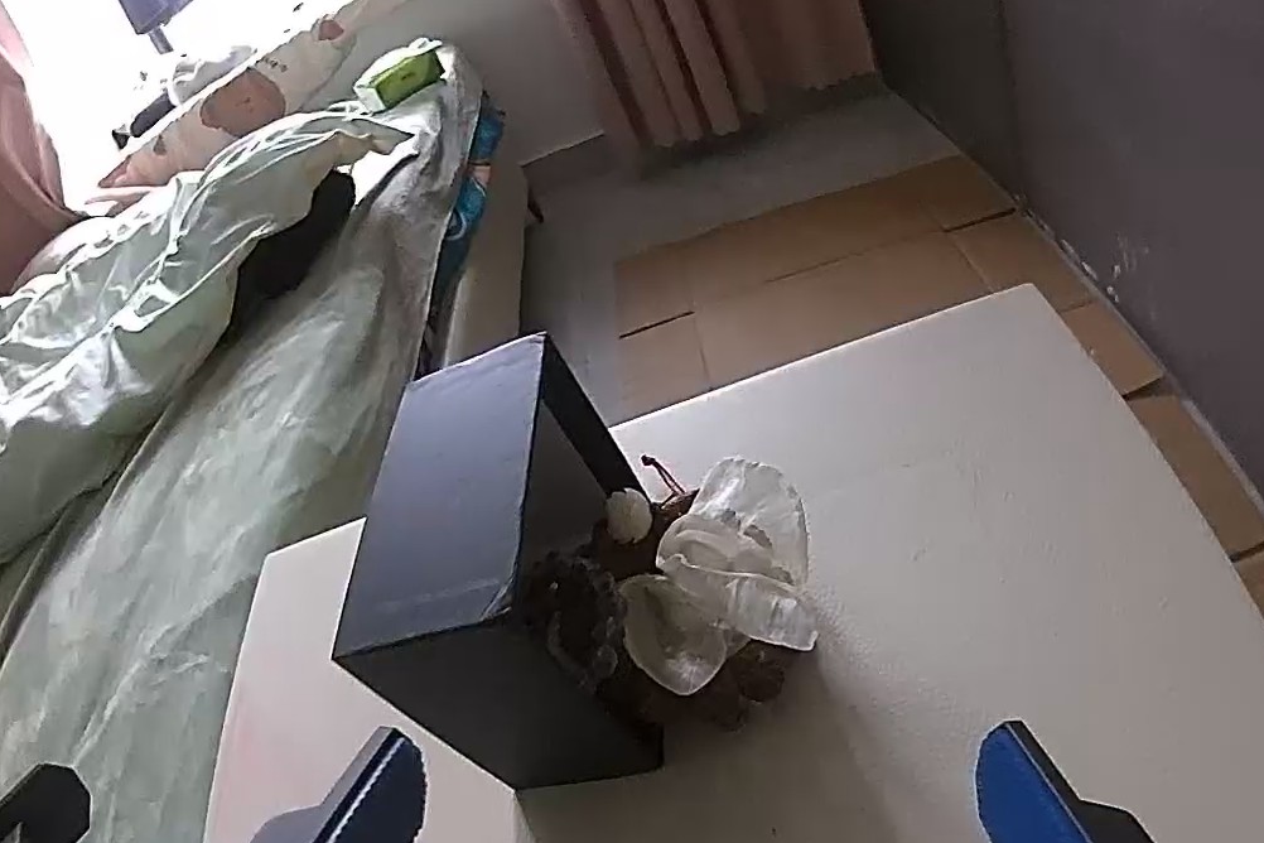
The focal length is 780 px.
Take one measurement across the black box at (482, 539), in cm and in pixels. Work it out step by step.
Physical size ≈ 14.3 cm
Opposite edges: (467, 361), (504, 779)
Apparent size = √((504 − 467)² + (779 − 361)²) = 420 px
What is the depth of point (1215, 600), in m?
0.218
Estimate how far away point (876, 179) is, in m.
1.308
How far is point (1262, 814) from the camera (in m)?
0.173
